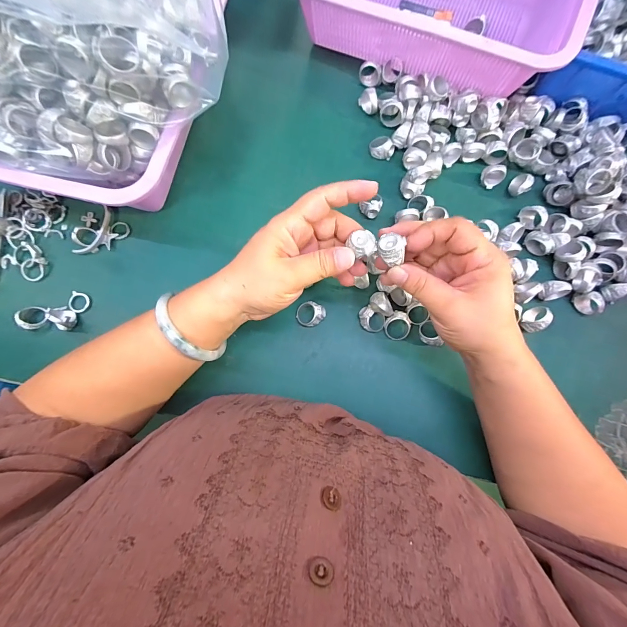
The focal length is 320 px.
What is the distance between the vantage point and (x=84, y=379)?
0.774ft

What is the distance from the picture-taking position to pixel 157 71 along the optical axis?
0.25 metres

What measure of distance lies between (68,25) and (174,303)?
21.1cm

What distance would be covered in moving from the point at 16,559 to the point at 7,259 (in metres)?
0.31

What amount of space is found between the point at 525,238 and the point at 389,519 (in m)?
0.32

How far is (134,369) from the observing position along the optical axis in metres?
0.24

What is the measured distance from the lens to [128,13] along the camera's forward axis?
0.25 m

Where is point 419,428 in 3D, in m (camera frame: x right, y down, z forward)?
(0.107, 0.116, 0.320)

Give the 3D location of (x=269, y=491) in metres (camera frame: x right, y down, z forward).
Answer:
(-0.026, 0.102, 0.182)

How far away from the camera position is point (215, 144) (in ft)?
1.21

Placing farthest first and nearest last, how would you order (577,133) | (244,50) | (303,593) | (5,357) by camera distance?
(244,50) > (577,133) > (5,357) > (303,593)

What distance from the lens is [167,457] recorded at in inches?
7.67

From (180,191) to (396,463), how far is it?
0.34m

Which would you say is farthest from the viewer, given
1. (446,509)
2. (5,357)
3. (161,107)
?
(5,357)

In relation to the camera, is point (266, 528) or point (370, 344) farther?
point (370, 344)

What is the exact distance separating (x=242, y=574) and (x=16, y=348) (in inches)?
12.76

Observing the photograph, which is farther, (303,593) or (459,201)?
(459,201)

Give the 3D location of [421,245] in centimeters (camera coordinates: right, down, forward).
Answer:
(7.9, -5.0, 23.4)

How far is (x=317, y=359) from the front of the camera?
32.8 centimetres

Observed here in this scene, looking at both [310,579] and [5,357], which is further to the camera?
[5,357]

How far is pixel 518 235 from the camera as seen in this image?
1.122 feet

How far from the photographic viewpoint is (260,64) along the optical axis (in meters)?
0.39
